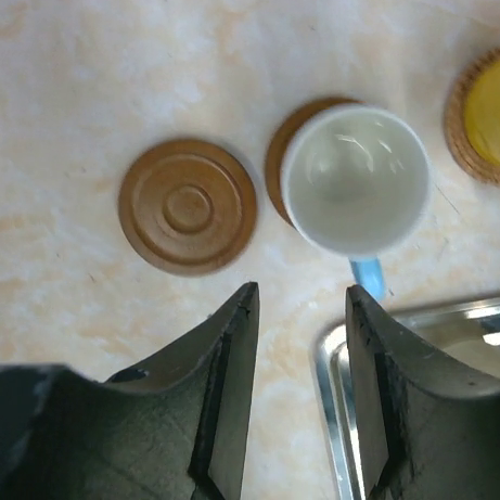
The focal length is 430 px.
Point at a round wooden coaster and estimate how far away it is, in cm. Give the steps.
Position in the image: (188, 196)
Edges: (138, 158), (236, 255)
Size in pixels = sqrt((236 - 138)**2 + (255 - 158)**2) = 138 px
Physical size ~ 10.6 cm
Distance from the camera = focal length * physical size / size in pixels = 430 * 10.6 / 138 = 33.0 cm
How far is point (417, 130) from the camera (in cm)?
32.8
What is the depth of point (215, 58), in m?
0.315
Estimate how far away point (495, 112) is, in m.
0.257
